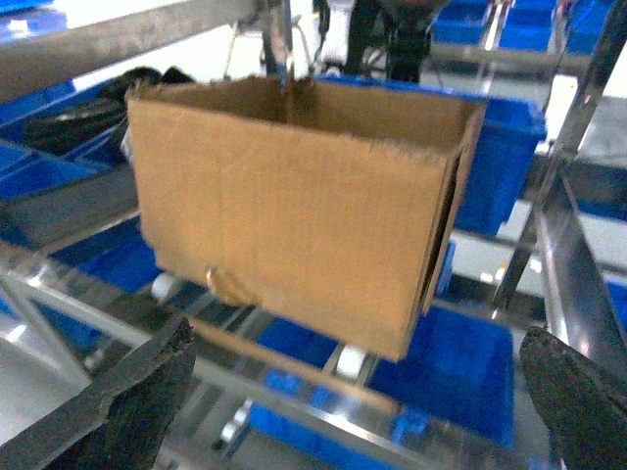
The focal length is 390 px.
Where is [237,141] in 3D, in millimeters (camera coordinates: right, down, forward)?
(-69, -84, 325)

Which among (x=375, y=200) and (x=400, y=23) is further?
(x=400, y=23)

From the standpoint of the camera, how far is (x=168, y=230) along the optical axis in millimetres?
409

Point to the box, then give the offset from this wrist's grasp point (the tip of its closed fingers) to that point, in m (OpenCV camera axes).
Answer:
(295, 206), offset (-0.030, -0.053, 0.225)

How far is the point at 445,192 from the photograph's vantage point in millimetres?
278

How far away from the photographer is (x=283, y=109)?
588 mm

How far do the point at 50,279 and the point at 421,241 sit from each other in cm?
41.0

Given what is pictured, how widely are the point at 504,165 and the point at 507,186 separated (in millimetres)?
37

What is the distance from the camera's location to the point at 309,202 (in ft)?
1.05

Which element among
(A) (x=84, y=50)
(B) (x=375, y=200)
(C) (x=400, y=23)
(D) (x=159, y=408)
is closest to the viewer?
(D) (x=159, y=408)

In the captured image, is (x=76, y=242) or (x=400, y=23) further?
(x=400, y=23)

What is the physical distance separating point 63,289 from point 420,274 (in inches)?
14.98

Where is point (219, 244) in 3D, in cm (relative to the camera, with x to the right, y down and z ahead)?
(-9.9, 0.2, 38.5)

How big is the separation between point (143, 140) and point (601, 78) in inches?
30.26

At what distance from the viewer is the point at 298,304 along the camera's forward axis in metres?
0.38

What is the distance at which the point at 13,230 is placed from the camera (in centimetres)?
49.9

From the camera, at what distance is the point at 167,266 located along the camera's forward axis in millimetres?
444

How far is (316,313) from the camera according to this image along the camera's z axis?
373 mm
